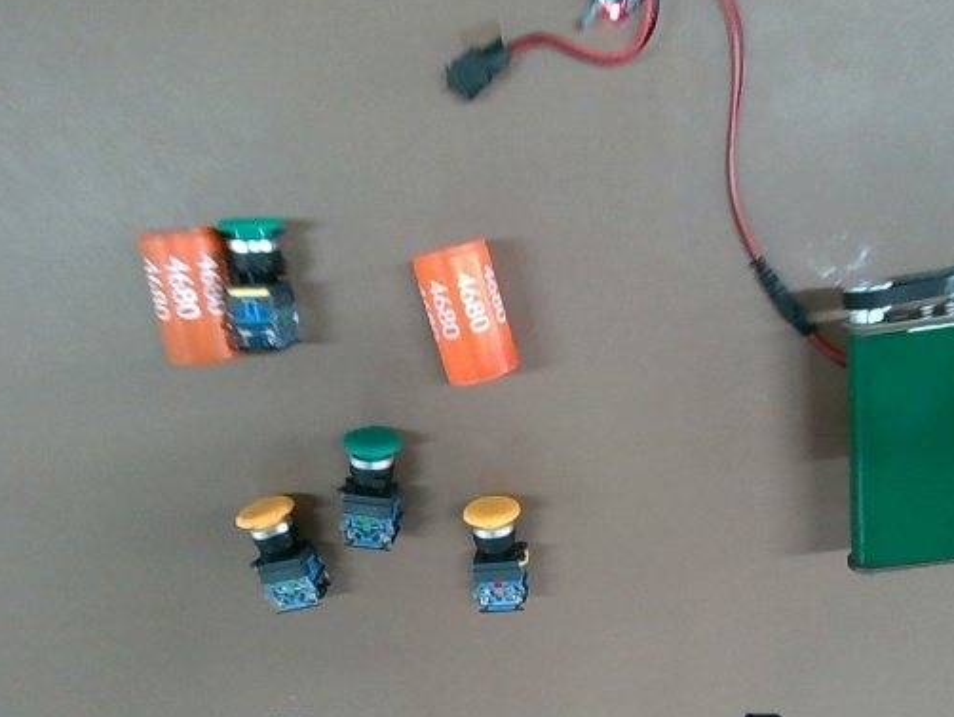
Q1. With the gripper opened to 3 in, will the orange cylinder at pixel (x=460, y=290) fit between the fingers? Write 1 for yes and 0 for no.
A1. 1

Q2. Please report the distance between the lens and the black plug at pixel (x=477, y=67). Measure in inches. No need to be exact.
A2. 16 in

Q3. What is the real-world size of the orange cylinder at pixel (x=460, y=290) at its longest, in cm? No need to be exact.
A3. 8 cm

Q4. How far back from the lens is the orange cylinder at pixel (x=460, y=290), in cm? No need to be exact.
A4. 43 cm

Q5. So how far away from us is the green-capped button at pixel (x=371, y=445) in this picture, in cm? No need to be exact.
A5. 48 cm

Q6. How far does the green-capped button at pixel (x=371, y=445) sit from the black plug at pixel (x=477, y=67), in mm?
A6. 237 mm

